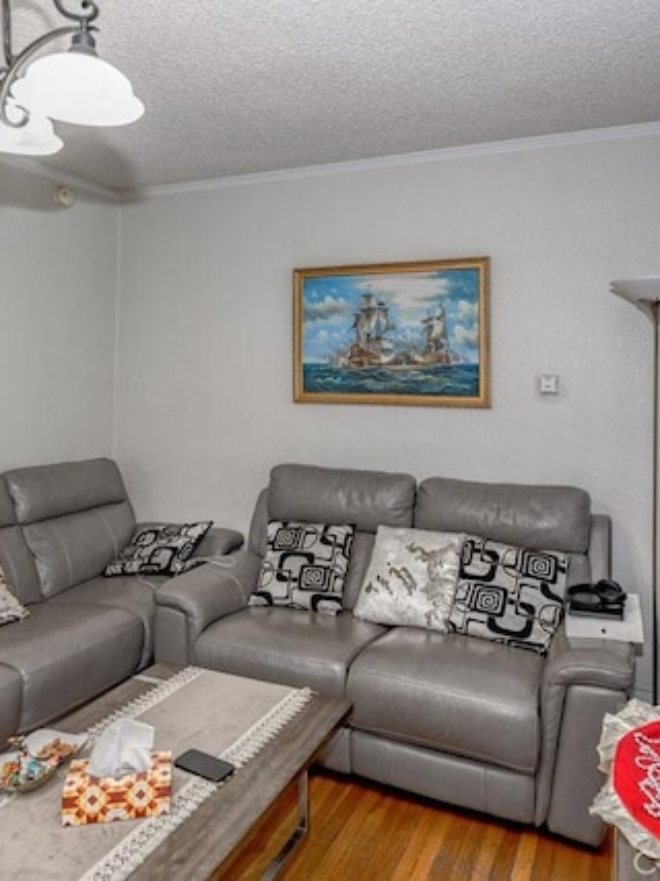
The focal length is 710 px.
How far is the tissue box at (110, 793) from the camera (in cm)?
169.8
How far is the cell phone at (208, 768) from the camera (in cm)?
189.4
